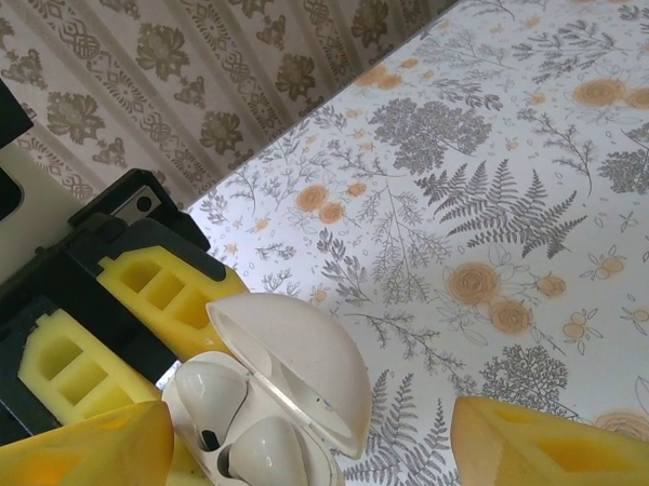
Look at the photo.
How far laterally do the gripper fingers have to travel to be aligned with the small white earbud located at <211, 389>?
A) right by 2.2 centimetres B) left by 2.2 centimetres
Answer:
B) left by 2.2 centimetres
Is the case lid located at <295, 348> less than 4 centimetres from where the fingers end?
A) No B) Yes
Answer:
B) Yes
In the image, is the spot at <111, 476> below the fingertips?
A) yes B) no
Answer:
A) yes
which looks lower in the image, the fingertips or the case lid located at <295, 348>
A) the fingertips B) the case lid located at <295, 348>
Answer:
A) the fingertips
